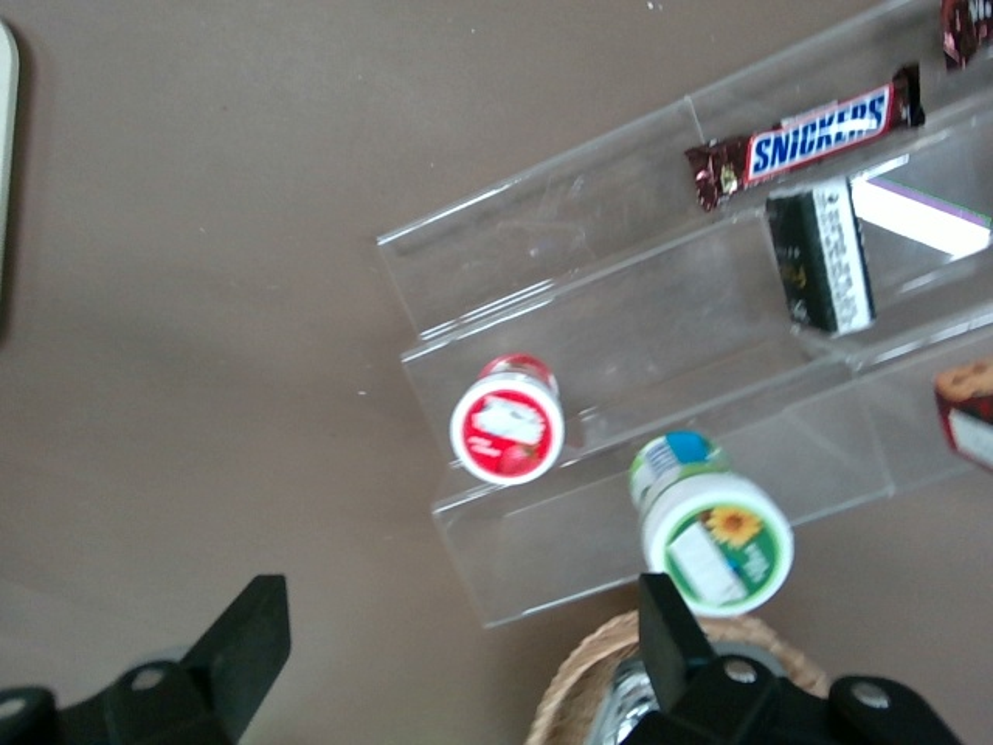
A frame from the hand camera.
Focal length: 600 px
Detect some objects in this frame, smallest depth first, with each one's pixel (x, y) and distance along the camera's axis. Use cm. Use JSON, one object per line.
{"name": "white jar with sunflower", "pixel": [723, 542], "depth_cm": 22.9}
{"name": "red and white jar", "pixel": [508, 429], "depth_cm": 29.1}
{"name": "small black box", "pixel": [815, 232], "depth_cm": 29.2}
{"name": "candy bar", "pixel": [722, 169], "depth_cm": 38.6}
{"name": "clear acrylic display stand", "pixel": [650, 312], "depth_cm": 41.0}
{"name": "silver metallic object", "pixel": [630, 696], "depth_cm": 42.6}
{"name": "wicker basket", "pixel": [567, 711], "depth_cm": 48.0}

